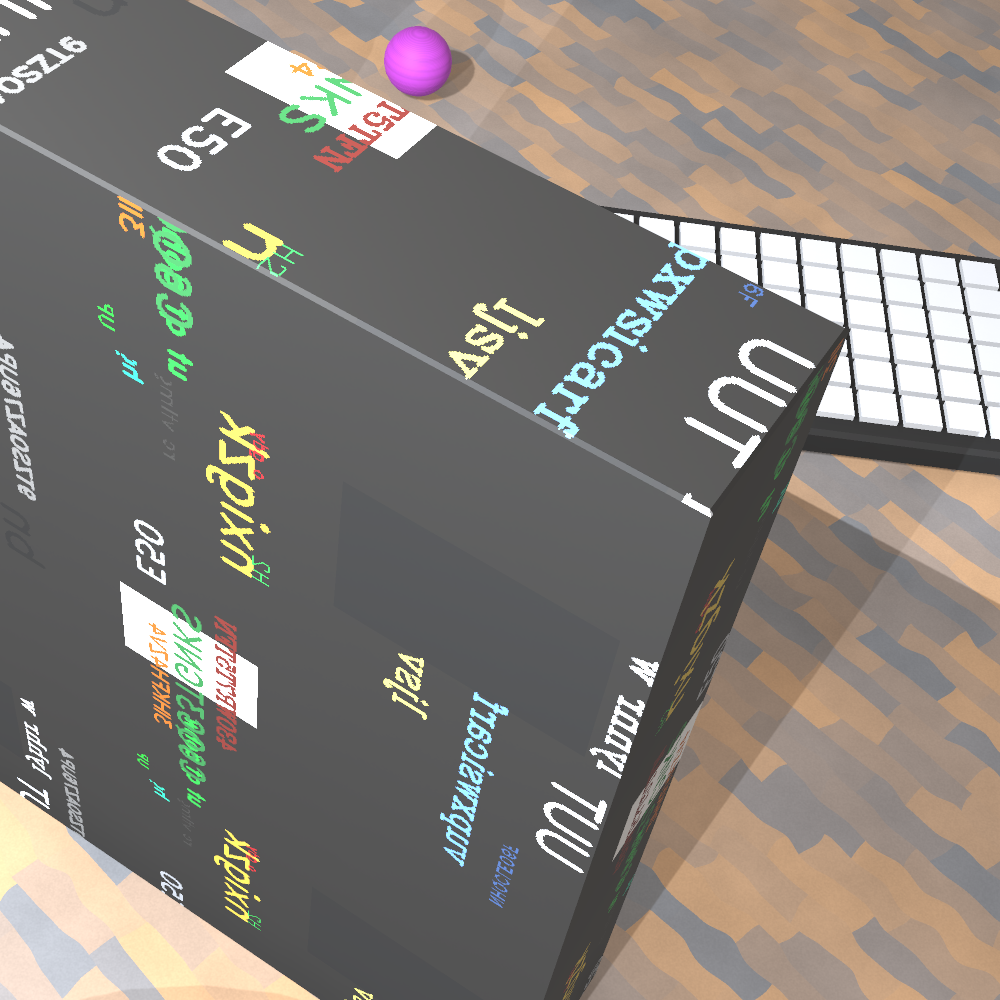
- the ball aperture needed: 33 millimeters.
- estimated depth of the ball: 797 millimeters.
